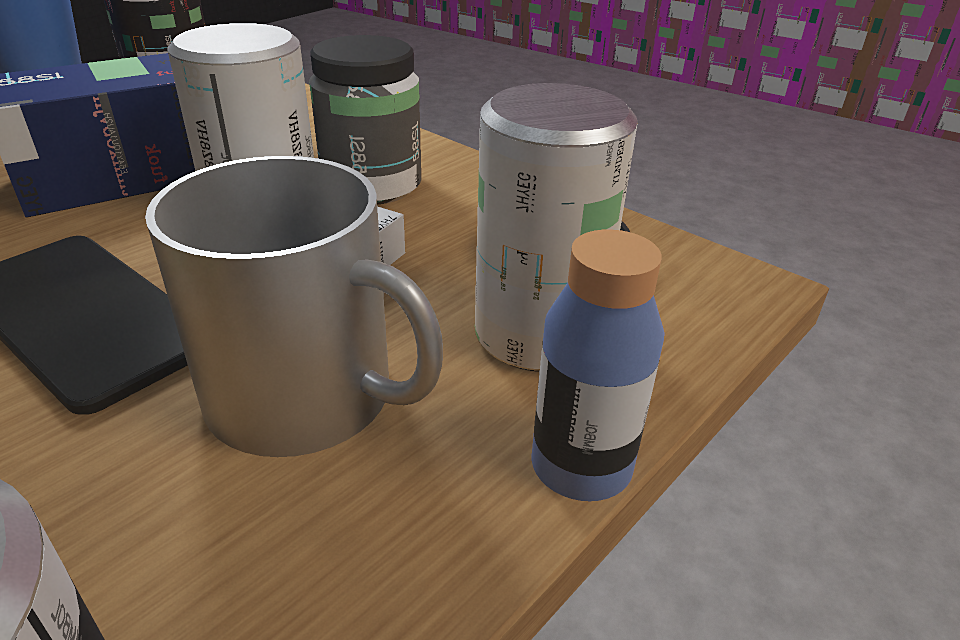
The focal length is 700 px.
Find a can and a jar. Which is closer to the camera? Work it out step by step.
Can: at (241, 92), depth ≈ 39.0 cm
Jar: at (368, 110), depth ≈ 43.4 cm
Depths: 39.0 < 43.4
Answer: can
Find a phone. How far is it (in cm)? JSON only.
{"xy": [86, 323], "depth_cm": 35.0}
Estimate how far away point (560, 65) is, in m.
3.300
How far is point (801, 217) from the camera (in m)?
2.113
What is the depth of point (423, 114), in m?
2.734
